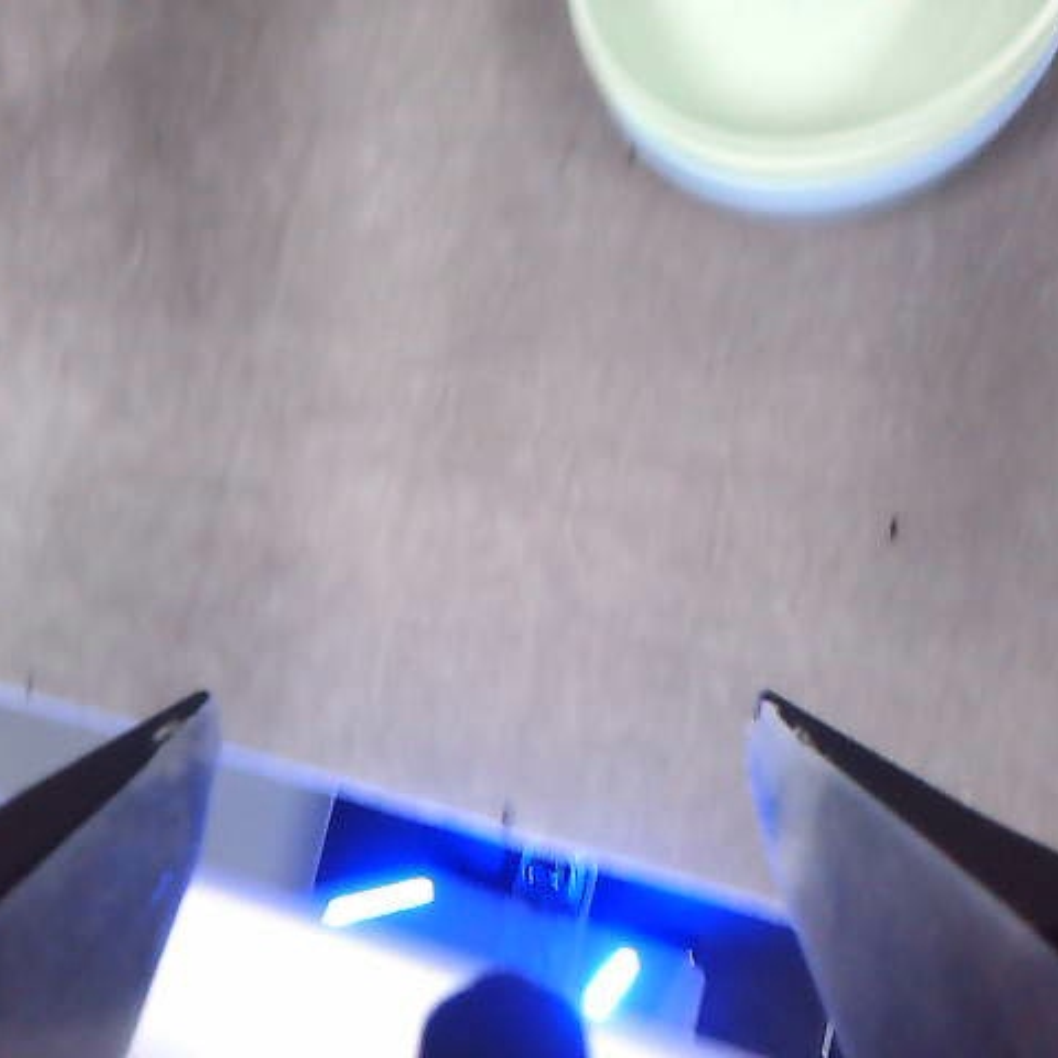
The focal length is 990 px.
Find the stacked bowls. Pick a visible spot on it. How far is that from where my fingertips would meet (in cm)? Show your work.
Where the fingertips would meet: at (486, 717), depth ≈ 13.4 cm
Stacked bowls: at (823, 89), depth ≈ 33.0 cm
Ahead = object depth - fingertip depth = 33.0 - 13.4 = 19.6 cm
Right of the fingertips ≈ 11.1 cm
Down from the fingertips ≈ -17.0 cm
Total distance = √(ahead² + right² + down²) = √(19.6² + 11.1² + (-17.0)²) = 28.2 cm
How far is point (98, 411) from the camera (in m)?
0.433
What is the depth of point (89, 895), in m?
0.073
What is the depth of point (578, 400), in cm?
36.0
